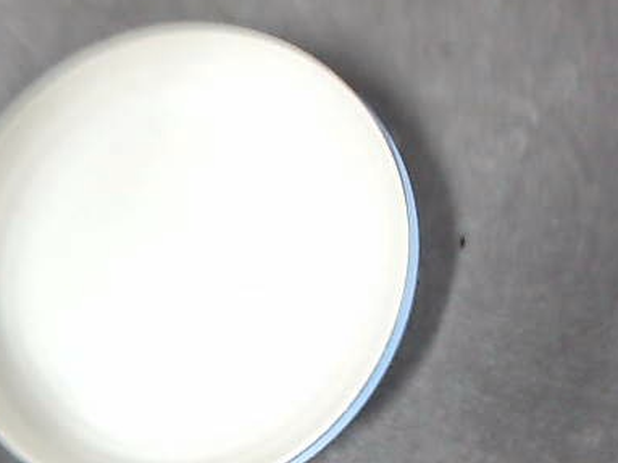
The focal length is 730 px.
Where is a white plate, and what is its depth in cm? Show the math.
Location: (178, 247)
Endpoints: (2, 441), (351, 92)
Apparent size = √((351 - 2)² + (441 - 92)²) = 494 px
Actual size ≈ 20.7 cm
Distance from the camera = focal length · actual size / apparent size = 730 · 20.7 / 494 = 30.6 cm
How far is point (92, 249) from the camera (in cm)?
34.0
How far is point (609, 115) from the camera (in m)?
0.280
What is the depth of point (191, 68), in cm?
32.8
